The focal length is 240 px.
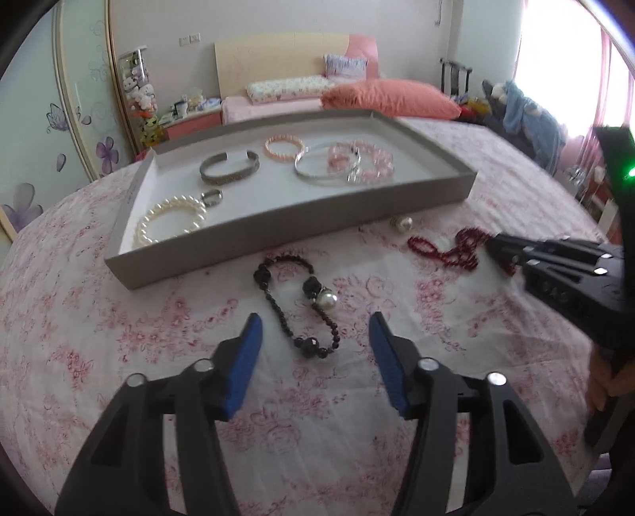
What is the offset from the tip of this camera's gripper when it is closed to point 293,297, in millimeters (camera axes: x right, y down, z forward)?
(-14, -12, 13)

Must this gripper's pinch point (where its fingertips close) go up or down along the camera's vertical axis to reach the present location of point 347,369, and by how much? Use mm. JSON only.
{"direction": "down", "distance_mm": 22}

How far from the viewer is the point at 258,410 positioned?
0.100 metres

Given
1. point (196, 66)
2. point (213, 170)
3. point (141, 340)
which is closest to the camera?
point (141, 340)

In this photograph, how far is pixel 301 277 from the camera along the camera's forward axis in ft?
0.505

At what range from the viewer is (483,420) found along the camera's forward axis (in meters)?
0.049

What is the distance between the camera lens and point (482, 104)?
55.98 inches

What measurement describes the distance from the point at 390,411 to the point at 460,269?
113 millimetres

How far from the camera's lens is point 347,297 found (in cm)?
14.5

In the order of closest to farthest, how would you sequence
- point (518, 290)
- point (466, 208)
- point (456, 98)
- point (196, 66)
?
point (518, 290) < point (466, 208) < point (196, 66) < point (456, 98)

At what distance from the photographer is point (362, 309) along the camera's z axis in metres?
0.139

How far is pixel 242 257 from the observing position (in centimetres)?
16.3

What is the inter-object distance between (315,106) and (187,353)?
5.271 ft

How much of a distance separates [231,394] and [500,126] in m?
2.174

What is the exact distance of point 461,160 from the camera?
20.7cm

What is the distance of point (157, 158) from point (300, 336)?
11.31 inches

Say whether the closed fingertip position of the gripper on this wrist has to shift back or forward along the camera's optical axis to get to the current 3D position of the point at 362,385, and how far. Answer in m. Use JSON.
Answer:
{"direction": "back", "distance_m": 0.021}

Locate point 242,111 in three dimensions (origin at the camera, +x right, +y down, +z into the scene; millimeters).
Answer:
(-483, -956, 1324)

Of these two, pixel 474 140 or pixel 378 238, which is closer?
pixel 378 238

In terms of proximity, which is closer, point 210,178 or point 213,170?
point 210,178

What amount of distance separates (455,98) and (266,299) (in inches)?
101.95

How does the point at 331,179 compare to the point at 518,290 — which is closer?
the point at 518,290

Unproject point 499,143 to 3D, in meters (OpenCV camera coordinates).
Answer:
(0.410, -0.258, 0.386)

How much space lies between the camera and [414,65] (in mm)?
1906

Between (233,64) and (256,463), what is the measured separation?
2213mm

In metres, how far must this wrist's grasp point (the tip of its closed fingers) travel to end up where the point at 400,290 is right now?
0.057

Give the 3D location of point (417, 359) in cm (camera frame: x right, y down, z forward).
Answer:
(3.7, 3.7, 8.0)
